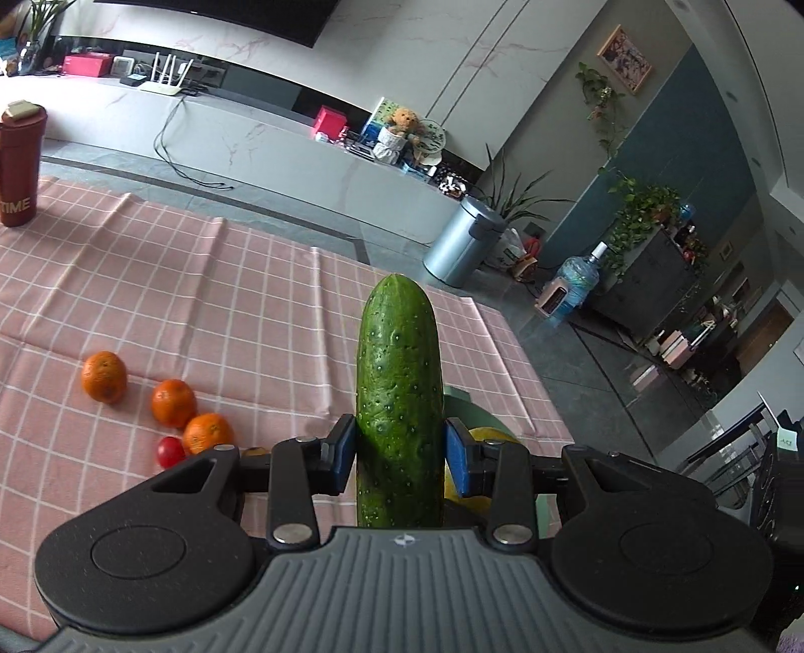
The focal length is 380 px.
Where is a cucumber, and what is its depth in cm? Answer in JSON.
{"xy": [399, 382], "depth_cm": 13.6}
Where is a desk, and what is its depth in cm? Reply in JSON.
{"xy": [210, 282], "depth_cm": 43.3}
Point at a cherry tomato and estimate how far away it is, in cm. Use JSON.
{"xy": [169, 451], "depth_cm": 24.7}
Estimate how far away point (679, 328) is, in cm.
331.3
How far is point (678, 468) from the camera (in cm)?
183.1
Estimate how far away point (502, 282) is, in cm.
224.4
